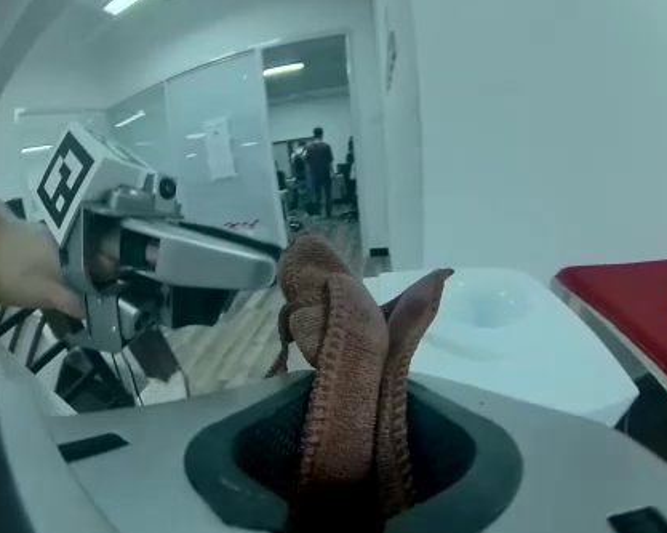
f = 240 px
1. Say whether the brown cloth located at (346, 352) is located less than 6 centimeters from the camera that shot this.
no
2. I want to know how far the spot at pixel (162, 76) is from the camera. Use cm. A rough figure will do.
213 centimeters
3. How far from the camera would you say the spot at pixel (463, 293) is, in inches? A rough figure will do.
11 inches
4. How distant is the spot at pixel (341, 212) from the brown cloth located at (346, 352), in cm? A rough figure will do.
465 centimeters
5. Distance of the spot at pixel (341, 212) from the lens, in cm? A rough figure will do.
460 centimeters
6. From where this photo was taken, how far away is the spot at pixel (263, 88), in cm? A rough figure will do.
213 centimeters
